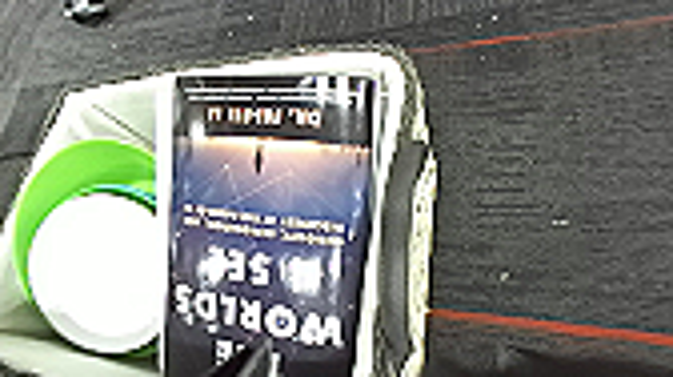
What's the camera's distance to the dark blue book at pixel <270, 190>? -> approximately 0.244 m
Give me the depth of the spot at <442, 42>. -> approximately 0.459 m
Range to the spot at <642, 74>? -> approximately 0.364 m
Compute the depth of the spot at <498, 306> in camera coordinates. -> approximately 0.332 m
Can you tell if the spot at <378, 330> is closer to the camera than the spot at <194, 358>? -> yes
